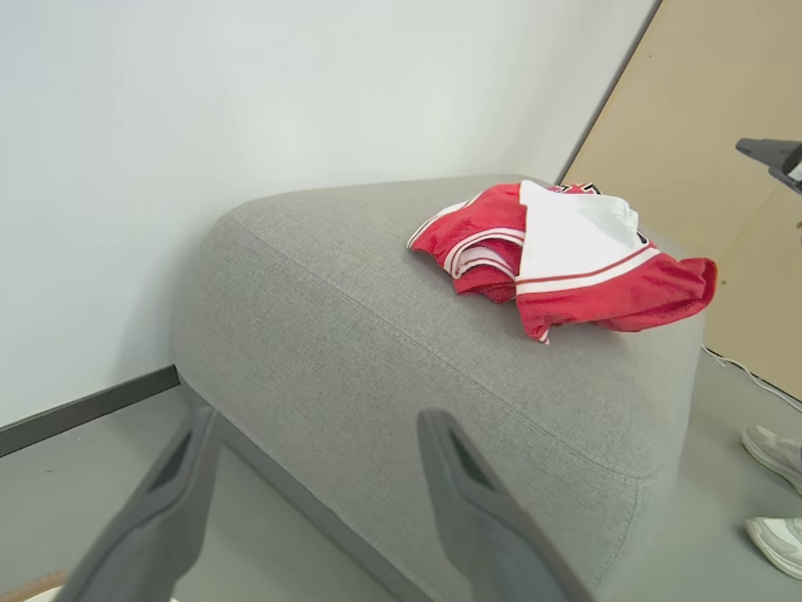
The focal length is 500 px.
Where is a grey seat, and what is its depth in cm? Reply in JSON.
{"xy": [331, 340], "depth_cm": 47.6}
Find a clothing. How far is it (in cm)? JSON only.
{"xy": [539, 246], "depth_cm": 43.1}
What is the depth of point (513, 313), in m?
0.468
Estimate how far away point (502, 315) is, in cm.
46.2
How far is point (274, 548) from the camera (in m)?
0.606
